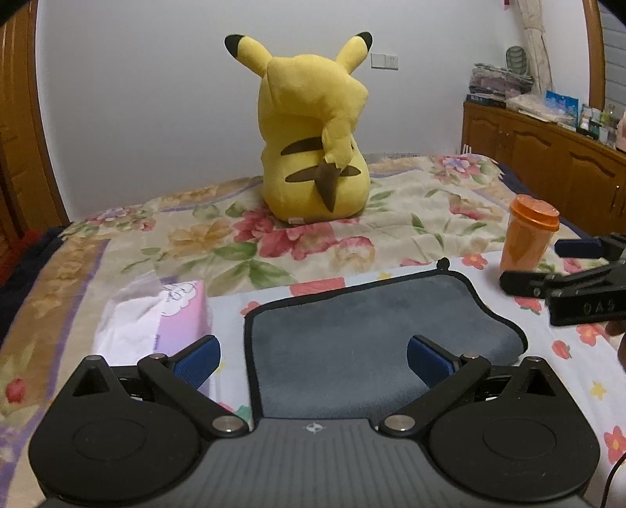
How far away does the surface at (351, 259) sit from the point where this was shot? [cm] A rough figure will do. Use a full sentence.
In this image, the depth of the surface at (351, 259) is roughly 48 cm.
Who's closer to the camera, the surface at (324, 300) or the surface at (534, 188)? Use a full sentence.
From the camera's viewpoint, the closer of the surface at (324, 300) and the surface at (534, 188) is the surface at (324, 300).
For the surface at (241, 223) and the surface at (156, 282), how much farther from the camera is the first? [cm] A rough figure will do. Use a full sentence.
In this image, the surface at (241, 223) is behind the surface at (156, 282) by roughly 33 cm.
